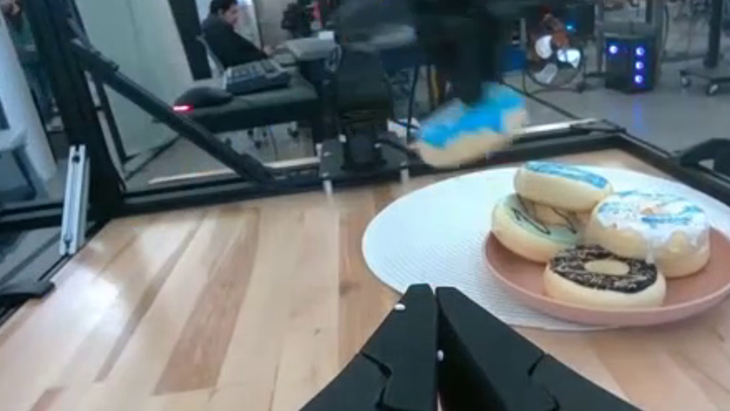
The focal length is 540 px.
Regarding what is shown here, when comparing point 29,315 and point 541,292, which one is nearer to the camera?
point 541,292

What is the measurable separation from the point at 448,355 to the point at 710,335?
354mm

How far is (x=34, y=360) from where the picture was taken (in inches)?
17.47

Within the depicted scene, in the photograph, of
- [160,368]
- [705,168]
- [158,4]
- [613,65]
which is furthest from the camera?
[613,65]

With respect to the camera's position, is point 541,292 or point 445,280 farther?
point 445,280

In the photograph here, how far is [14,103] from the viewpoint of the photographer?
238.6 centimetres

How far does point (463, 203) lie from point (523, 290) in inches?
9.65

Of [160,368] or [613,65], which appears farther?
[613,65]

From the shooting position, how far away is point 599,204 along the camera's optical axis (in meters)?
0.41

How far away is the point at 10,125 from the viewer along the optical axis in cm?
214.3

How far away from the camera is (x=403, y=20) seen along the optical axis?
34.6 cm

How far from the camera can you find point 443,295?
101 mm

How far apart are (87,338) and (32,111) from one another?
2560 millimetres

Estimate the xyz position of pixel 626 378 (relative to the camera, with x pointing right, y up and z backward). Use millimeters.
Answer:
(164, -109, -330)

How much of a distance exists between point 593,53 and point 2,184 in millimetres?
3711

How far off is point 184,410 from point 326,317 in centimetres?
13.0

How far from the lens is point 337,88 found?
2.307 ft

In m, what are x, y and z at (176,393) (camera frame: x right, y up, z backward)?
(-0.132, -0.132, -0.380)

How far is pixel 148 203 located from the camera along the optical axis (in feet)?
2.48

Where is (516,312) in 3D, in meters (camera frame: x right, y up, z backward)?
(0.116, -0.082, -0.407)

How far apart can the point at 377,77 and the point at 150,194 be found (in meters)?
0.37

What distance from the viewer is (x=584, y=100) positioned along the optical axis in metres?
3.88

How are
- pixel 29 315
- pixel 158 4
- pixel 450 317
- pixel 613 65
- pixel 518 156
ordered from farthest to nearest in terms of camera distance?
pixel 613 65
pixel 158 4
pixel 518 156
pixel 29 315
pixel 450 317
